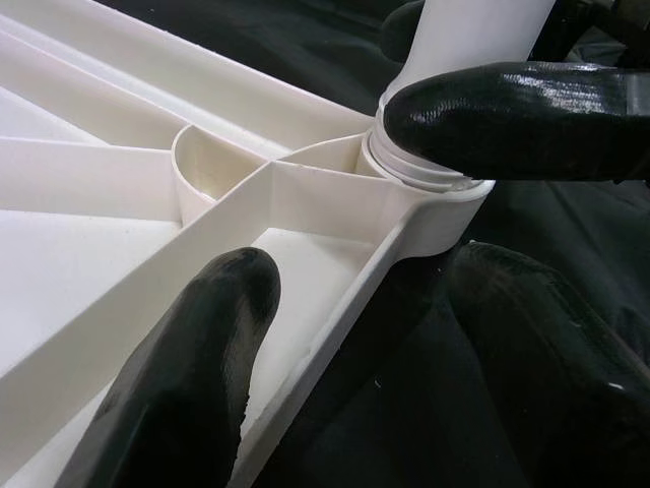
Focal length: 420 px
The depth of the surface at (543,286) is 2.7 in.
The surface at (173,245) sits 4.6 in from the camera.
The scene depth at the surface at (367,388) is 5.7 in.
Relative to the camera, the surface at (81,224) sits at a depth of 6.2 in.
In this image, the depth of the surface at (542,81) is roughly 3.5 in.
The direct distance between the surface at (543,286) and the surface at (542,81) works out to 1.9 in.
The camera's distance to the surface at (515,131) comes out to 3.6 in.
